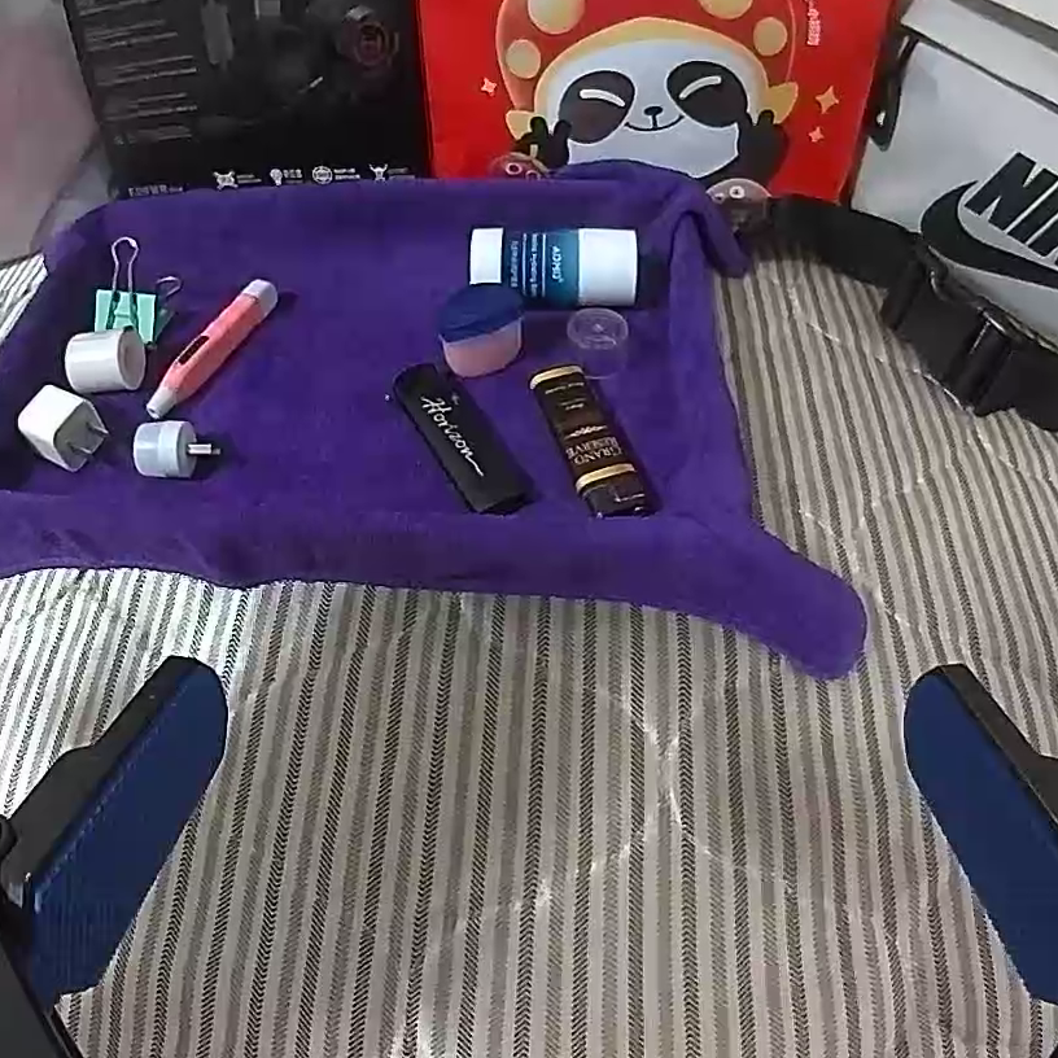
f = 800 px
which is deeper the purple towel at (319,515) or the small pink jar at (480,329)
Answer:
Of the pair the purple towel at (319,515) and the small pink jar at (480,329), the one farther out is the small pink jar.
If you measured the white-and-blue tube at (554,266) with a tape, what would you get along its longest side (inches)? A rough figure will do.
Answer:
The longest side of the white-and-blue tube at (554,266) is approximately 3 in.
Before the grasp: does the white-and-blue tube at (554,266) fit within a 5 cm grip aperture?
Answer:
yes
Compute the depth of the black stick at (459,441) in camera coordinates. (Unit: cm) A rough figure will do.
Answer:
Along the camera's viewing axis, the black stick at (459,441) is 30 cm out.
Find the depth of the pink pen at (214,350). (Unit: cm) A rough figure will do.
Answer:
Along the camera's viewing axis, the pink pen at (214,350) is 34 cm out.
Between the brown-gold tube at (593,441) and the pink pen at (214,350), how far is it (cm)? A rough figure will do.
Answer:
distance from the pink pen at (214,350) to the brown-gold tube at (593,441) is roughly 18 cm
